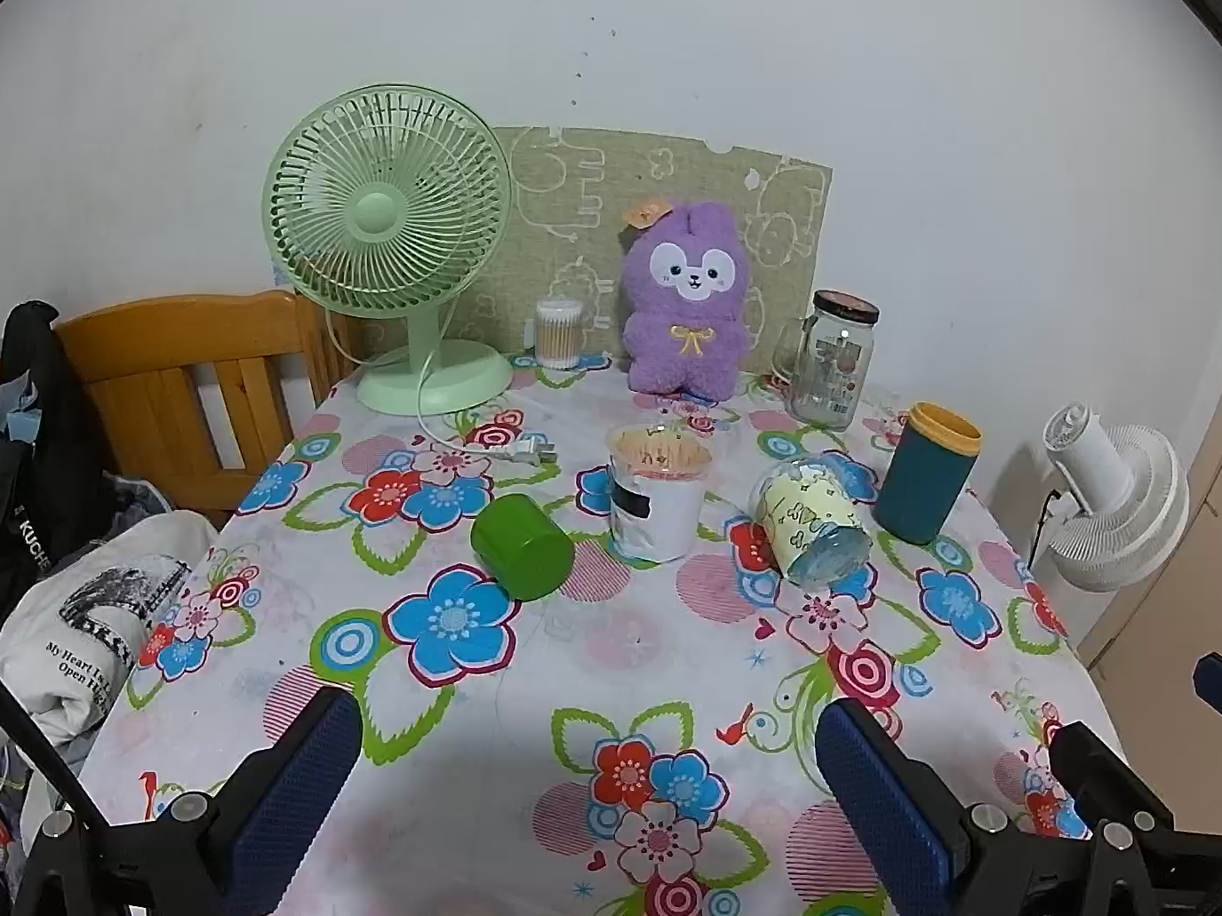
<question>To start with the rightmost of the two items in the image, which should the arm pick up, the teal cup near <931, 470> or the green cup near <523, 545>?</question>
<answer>the teal cup</answer>
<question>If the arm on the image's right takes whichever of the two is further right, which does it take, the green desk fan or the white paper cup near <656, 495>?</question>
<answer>the white paper cup</answer>
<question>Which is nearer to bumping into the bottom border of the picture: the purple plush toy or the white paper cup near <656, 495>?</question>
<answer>the white paper cup</answer>
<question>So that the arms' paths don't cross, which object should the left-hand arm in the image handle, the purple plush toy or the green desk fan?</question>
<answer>the green desk fan</answer>
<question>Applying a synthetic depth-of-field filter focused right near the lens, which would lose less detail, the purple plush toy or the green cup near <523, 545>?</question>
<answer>the green cup</answer>
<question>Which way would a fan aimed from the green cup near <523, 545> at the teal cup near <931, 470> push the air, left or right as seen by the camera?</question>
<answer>right</answer>
